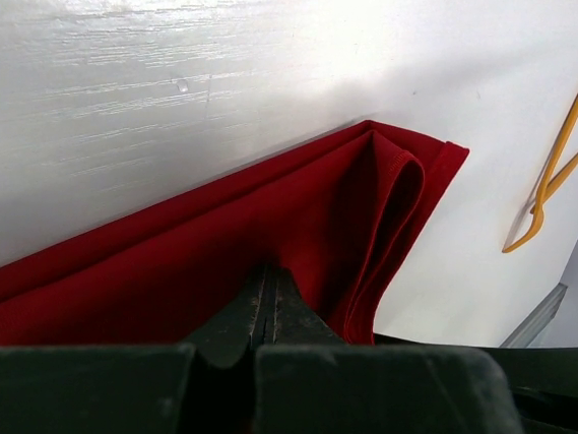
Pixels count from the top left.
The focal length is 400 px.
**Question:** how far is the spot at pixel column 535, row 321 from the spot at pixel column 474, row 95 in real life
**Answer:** Roughly 54.4cm.

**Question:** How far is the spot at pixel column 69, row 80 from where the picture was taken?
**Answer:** 8.7cm or so.

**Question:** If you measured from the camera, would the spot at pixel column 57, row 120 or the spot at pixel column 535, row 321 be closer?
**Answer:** the spot at pixel column 57, row 120

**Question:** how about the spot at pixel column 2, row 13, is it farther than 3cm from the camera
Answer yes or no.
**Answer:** yes

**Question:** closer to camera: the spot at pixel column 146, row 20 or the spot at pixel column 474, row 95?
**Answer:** The spot at pixel column 146, row 20 is closest.

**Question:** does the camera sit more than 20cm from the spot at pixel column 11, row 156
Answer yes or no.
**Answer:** no

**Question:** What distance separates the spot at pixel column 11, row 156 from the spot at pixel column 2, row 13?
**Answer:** Around 2.8cm.

